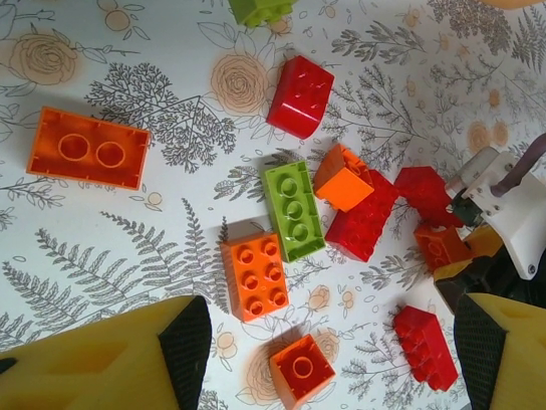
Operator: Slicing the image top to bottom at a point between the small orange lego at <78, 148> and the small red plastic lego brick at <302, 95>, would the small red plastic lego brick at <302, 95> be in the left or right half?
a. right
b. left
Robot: a
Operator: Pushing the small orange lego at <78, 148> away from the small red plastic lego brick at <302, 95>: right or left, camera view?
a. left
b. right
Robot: a
